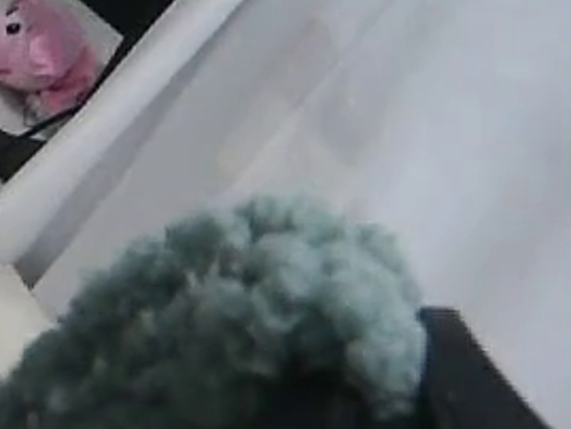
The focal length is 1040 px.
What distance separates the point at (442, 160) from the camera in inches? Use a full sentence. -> In camera coordinates, the point at (442, 160) has a depth of 30 inches.
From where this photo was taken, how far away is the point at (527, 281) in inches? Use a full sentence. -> The point at (527, 281) appears at a camera distance of 28 inches.
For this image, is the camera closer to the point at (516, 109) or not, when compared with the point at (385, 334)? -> no
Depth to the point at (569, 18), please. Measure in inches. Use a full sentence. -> The point at (569, 18) lies at roughly 28 inches from the camera.
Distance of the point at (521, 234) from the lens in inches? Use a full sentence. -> From the viewpoint of this photo, the point at (521, 234) is 28 inches away.
